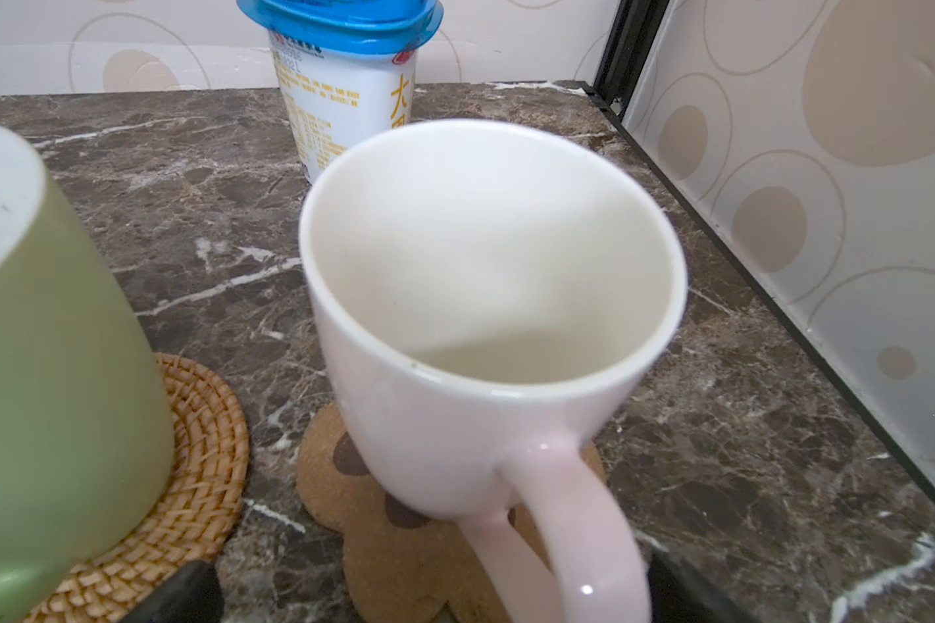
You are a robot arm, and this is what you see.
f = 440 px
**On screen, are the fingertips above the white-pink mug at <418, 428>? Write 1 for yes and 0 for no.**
0.

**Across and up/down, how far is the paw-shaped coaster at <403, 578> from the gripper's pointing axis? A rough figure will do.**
To line the gripper up with the paw-shaped coaster at <403, 578> in its own frame, it should move 1 centimeter left and 5 centimeters down.

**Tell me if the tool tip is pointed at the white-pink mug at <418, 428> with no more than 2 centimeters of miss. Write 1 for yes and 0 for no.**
0

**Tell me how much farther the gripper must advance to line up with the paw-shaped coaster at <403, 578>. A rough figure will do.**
Looks like 4 centimeters.

